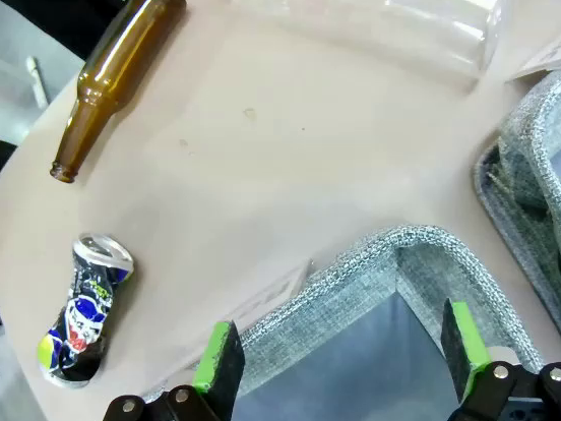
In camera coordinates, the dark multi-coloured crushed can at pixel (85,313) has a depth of 9.7in.
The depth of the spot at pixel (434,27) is 9.6in.
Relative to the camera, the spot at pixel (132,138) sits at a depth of 12.0in.
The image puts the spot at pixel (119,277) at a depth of 9.8in.
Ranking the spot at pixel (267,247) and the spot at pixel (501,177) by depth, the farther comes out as the spot at pixel (267,247).
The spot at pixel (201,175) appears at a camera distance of 11.0in.
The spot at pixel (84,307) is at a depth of 9.8in.
